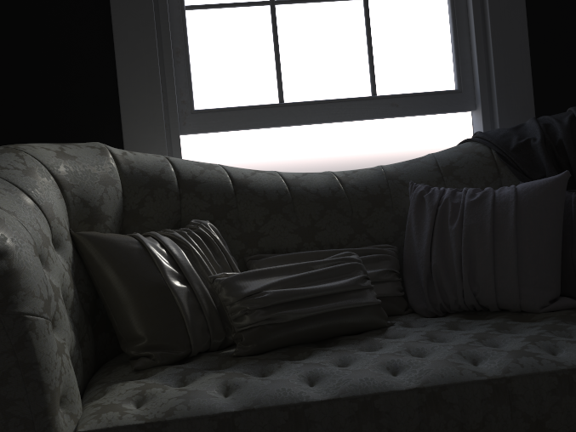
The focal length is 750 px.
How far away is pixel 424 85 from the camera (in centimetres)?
347

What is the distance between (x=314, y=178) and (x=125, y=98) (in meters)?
0.90

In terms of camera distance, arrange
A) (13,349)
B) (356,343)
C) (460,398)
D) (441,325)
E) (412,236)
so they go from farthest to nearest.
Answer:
(412,236) > (441,325) > (356,343) > (460,398) > (13,349)

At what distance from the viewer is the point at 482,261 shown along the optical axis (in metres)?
2.43

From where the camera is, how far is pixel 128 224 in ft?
8.26

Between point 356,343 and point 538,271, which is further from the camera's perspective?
point 538,271

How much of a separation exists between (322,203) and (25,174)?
3.55 ft

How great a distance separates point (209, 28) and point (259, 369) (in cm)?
180

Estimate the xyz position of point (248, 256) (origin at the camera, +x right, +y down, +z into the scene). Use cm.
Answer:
(-14, 14, 260)

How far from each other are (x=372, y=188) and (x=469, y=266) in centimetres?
53

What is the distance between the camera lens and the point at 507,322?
89.7 inches

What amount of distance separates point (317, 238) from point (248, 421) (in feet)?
3.47

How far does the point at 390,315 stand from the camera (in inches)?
99.9

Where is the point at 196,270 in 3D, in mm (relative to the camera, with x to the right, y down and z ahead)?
(-280, 166, 2307)

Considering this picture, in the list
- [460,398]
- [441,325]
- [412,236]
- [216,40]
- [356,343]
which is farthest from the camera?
[216,40]

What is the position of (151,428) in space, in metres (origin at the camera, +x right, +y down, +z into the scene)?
(-0.31, 0.48, 1.69)

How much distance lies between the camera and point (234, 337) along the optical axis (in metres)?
2.16

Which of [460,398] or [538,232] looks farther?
[538,232]

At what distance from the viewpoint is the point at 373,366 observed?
1922mm

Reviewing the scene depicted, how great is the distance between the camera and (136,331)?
2126mm

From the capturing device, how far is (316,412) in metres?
1.75

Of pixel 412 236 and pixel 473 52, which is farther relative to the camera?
pixel 473 52

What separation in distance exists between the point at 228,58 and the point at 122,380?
1731mm
